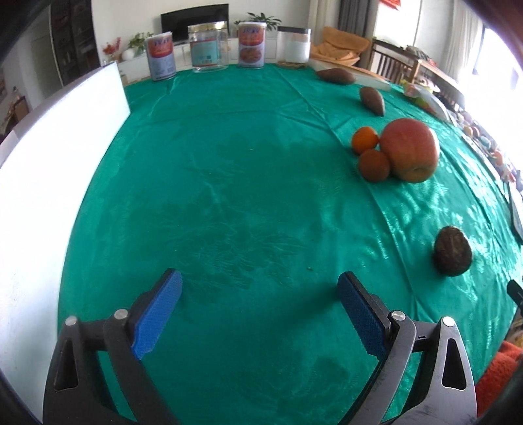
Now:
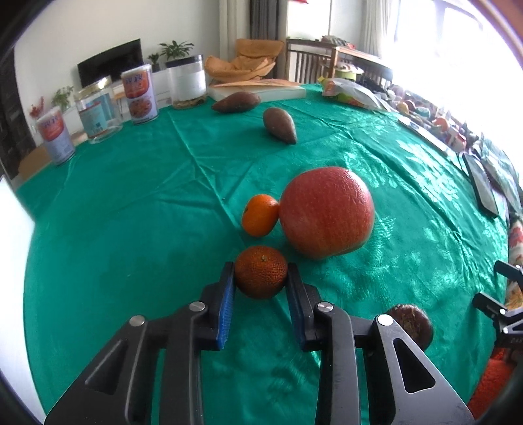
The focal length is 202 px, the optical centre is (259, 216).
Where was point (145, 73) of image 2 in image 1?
[262, 28]
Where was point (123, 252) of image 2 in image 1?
[246, 135]
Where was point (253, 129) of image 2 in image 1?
[349, 98]
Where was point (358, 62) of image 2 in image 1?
[437, 81]
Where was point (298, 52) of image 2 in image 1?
[382, 54]
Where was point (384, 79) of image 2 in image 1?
[457, 104]
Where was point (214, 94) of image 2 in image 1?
[315, 65]
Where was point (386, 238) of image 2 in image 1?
[441, 195]
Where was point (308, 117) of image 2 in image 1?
[391, 105]
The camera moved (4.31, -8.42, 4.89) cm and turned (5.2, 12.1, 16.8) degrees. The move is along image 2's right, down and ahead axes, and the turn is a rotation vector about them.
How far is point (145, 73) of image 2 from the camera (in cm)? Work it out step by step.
Match in image 1: (262, 28)
Lens distortion: too large to triangulate
Depth ≈ 26.1 cm
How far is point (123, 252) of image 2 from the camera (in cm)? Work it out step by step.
Match in image 1: (246, 135)
Lens distortion: too large to triangulate
Depth ≈ 14.6 cm
